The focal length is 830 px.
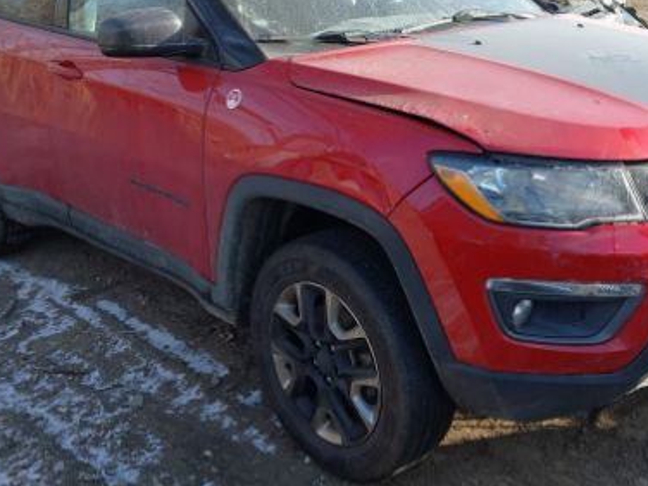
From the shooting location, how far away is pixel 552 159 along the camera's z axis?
2.18 m

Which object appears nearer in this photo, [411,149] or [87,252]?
[411,149]

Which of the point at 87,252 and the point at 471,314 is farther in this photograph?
the point at 87,252

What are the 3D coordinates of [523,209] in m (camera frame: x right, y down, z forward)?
(0.53, -0.09, 2.18)

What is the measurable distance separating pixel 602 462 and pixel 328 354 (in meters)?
1.00

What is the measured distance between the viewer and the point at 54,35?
3.75m

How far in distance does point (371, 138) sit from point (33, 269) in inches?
115

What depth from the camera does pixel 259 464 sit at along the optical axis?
9.61 ft

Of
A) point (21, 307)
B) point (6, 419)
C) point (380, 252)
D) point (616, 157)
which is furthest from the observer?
point (21, 307)

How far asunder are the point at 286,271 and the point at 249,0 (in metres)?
1.03

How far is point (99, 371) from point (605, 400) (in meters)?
2.15

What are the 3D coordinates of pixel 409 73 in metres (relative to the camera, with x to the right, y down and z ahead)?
(0.27, -0.53, 2.55)

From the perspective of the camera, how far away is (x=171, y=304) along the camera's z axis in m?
4.15

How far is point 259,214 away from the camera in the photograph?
2.88m

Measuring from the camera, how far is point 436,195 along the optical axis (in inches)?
88.4

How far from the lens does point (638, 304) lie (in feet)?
7.17

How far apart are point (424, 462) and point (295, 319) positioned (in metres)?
0.66

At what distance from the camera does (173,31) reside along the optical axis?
115 inches

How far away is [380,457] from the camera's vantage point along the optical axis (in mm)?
2638

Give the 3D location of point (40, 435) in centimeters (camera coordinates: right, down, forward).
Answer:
(-104, 70, 318)

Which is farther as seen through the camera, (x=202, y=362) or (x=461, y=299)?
(x=202, y=362)

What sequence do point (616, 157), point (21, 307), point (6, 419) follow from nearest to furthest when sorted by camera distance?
point (616, 157)
point (6, 419)
point (21, 307)

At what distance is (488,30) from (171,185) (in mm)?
1341
